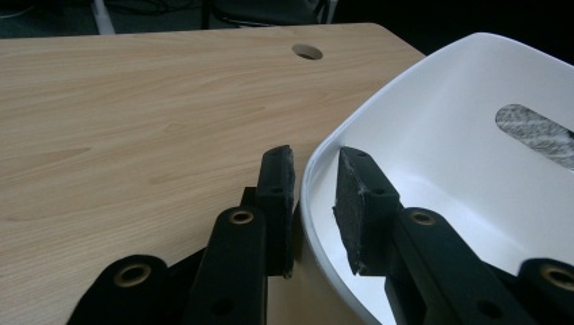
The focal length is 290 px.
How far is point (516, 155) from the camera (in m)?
0.225
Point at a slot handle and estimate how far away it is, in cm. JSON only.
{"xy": [535, 133], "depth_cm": 21.2}
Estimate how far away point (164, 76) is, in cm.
33.7
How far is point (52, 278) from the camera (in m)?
0.178
